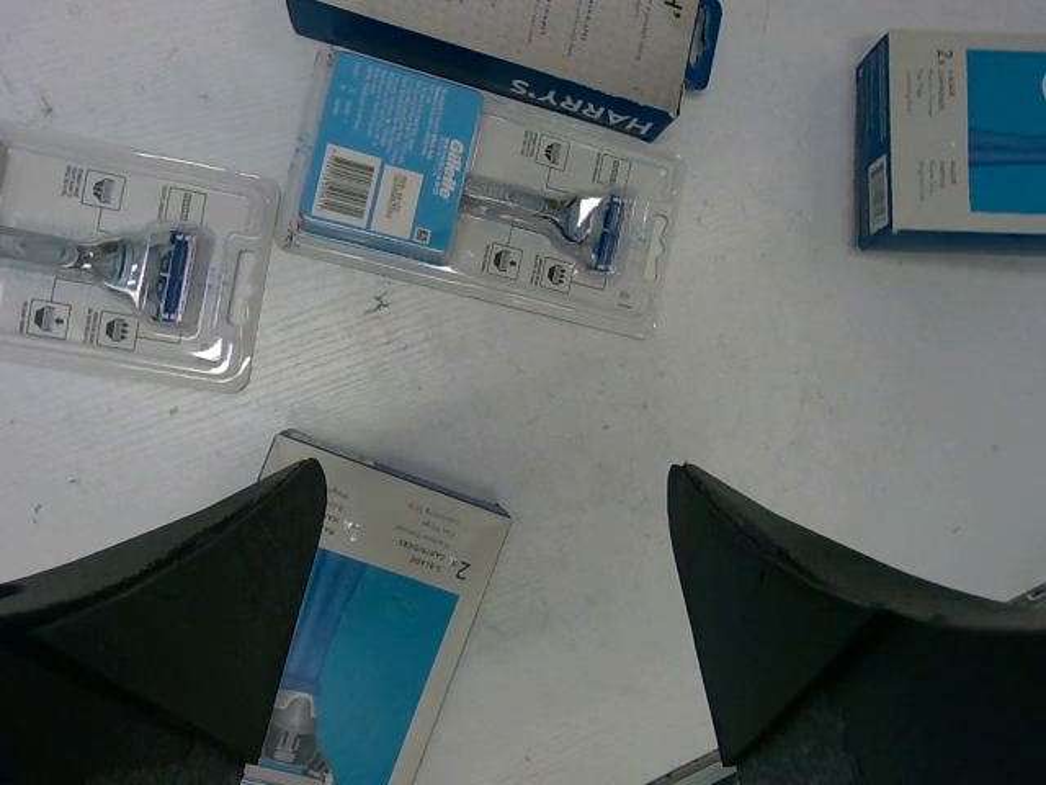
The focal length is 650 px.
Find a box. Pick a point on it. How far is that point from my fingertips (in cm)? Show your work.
Where the fingertips would meet: pixel (497, 473), depth ≈ 14.9 cm
Box: pixel (950, 102), depth ≈ 34.1 cm
Forward = object depth - fingertip depth = 34.1 - 14.9 = 19.2 cm
Right of the fingertips ≈ 23.7 cm
Down from the fingertips ≈ -17.7 cm
Straight-line distance = √(forward² + right² + down²) = √(19.2² + 23.7² + (-17.7)²) = 35.3 cm
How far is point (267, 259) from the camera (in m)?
0.302
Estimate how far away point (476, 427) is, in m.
0.325
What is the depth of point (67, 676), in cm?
6.5
